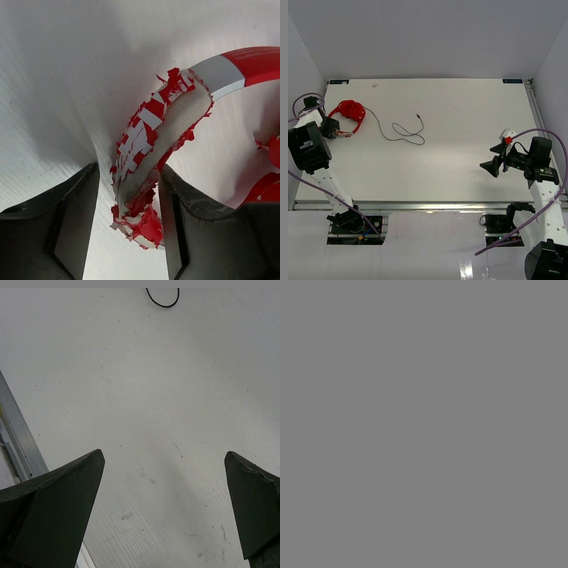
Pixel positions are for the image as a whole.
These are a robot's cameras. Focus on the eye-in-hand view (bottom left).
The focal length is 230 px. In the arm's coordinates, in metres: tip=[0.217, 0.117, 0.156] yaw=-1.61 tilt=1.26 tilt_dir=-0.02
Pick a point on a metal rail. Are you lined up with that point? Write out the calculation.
Metal rail: pixel (9, 433)
Going straight down, the gripper lands at: (172, 486)
Offset right in the image: about -0.234 m
Offset up in the image: about 0.072 m
Image right, in the arm's axes = (cos(yaw), sin(yaw)) = (cos(-1.61), sin(-1.61)) = (-0.039, -0.999)
Image up, in the arm's axes = (-sin(yaw), cos(yaw)) = (0.999, -0.039)
Move = offset right * image right + offset up * image up = -0.234 * (-0.039, -0.999) + 0.072 * (0.999, -0.039) = (0.081, 0.231) m
Goal = tip + move = (0.217, 0.117) + (0.081, 0.231) = (0.298, 0.348) m
Distance to move = sqrt(0.081^2 + 0.231^2) = 0.245 m
Lined up (within 0.02 m)? 0.245 >= 0.02, so no
